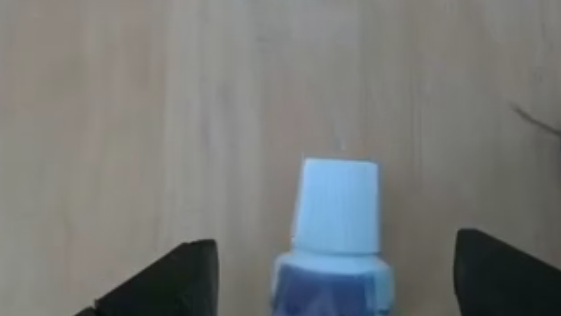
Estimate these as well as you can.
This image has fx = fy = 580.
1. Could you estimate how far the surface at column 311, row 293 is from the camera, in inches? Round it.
The estimated depth of the surface at column 311, row 293 from the camera is 4 inches.
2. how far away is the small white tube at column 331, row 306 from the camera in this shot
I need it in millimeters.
From where the picture was taken, the small white tube at column 331, row 306 is about 108 millimeters away.
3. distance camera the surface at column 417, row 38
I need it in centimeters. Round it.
The surface at column 417, row 38 has a depth from the camera of 13 centimeters.
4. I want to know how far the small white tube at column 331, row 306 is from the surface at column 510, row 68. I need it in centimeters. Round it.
Taking depth into account, the small white tube at column 331, row 306 and the surface at column 510, row 68 are 7 centimeters apart.
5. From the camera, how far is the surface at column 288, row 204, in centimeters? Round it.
The z-distance from the camera to the surface at column 288, row 204 is 13 centimeters.
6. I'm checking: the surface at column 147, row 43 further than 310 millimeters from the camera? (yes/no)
no
